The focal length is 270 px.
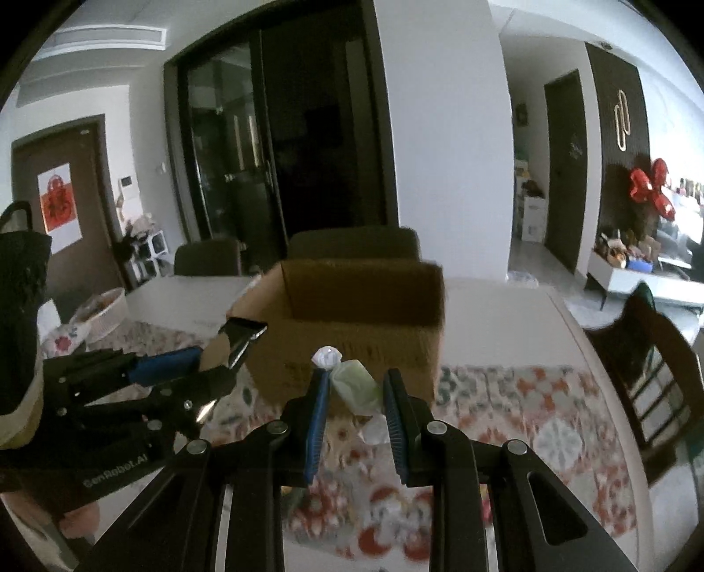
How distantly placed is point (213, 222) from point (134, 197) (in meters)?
0.863

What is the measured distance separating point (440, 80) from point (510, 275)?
128.3cm

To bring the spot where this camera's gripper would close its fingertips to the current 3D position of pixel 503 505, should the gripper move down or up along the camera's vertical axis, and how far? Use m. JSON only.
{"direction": "down", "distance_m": 0.020}

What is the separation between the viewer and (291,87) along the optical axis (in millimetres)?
1192

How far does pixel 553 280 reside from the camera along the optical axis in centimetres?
205.0

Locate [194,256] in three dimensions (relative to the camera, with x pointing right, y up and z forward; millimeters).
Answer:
(-592, 169, 857)

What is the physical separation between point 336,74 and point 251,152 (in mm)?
708

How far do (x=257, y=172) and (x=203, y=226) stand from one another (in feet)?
2.096

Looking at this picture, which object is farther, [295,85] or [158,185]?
[158,185]

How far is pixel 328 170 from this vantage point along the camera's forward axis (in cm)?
145.4

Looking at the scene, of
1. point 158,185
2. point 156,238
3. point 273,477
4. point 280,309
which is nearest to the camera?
point 273,477

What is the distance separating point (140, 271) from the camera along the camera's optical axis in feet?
5.710

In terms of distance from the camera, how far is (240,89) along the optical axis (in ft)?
3.893

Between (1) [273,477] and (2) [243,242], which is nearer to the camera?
(1) [273,477]

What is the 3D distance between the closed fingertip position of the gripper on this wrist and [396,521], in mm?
190

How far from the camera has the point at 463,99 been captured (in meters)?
0.927

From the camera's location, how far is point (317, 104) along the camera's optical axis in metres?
1.251

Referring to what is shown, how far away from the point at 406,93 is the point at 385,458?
136.8 centimetres

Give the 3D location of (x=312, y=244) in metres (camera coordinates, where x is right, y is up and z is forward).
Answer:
(-0.120, 0.160, 0.725)

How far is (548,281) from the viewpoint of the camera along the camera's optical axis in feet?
6.687

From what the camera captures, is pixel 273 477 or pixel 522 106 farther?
pixel 522 106

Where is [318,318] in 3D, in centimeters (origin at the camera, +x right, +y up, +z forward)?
(-5.9, -2.4, 42.3)

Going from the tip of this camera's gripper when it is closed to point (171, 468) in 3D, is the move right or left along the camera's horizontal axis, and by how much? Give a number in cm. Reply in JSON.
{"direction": "left", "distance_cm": 5.5}

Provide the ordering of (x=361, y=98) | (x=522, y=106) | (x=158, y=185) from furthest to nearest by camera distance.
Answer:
(x=522, y=106)
(x=158, y=185)
(x=361, y=98)

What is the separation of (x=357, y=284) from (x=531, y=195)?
352.8cm

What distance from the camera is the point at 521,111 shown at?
2621mm

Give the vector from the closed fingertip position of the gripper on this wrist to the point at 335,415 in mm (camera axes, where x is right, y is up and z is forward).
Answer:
(-27, -106, 193)
